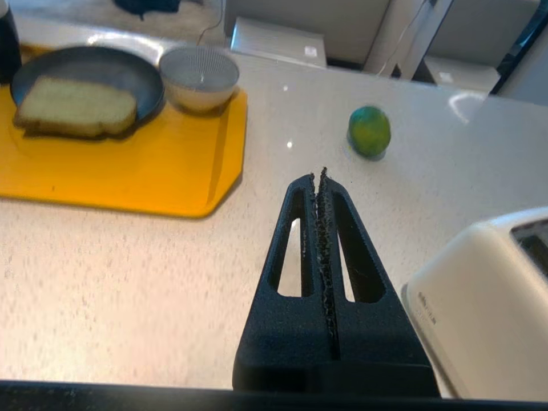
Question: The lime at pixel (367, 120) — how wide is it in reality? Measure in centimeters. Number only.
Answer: 6.1

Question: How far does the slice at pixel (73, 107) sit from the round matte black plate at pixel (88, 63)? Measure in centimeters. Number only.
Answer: 13.3

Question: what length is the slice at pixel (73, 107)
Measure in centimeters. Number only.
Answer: 13.7

